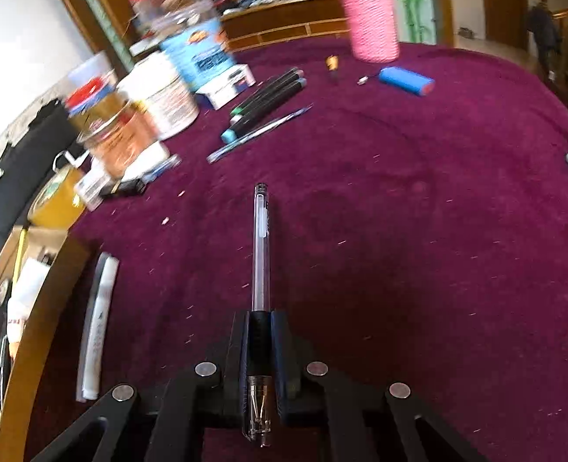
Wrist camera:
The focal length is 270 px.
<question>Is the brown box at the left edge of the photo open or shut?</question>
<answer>The brown box is open at the top, with items visible inside.</answer>
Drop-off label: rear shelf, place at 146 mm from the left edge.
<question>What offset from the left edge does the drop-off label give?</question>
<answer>The label gives an offset of 146 mm.</answer>
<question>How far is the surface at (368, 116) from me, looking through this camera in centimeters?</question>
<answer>The surface at (368, 116) sits about 26.2 cm away.</answer>
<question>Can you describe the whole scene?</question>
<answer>A table is covered with a dark purple cloth that has a small repeating pattern. Jars, containers and other clutter are gathered along the left side and towards the back, while most of the right side is clear. Black gripper fingers reach in from the bottom of the view.</answer>
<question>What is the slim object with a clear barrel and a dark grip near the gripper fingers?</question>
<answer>It is a pen.</answer>
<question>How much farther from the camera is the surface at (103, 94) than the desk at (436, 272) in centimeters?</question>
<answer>By about 8.3 cm.</answer>
